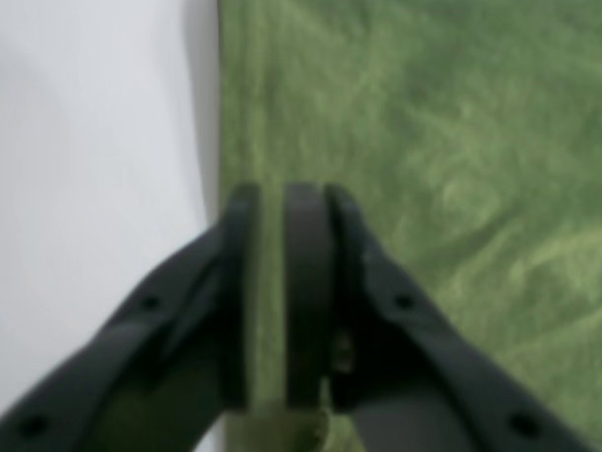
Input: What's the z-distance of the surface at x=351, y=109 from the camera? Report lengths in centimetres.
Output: The depth is 23.1 centimetres.
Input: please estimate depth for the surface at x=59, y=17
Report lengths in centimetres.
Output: I'd say 21.4 centimetres.
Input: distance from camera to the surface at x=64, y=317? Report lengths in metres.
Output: It's about 0.203 metres away.
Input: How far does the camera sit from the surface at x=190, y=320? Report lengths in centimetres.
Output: Looks like 8.4 centimetres.
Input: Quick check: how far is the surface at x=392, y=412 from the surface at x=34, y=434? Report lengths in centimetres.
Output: Somewhere around 5.2 centimetres.
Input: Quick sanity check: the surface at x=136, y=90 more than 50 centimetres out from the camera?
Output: no
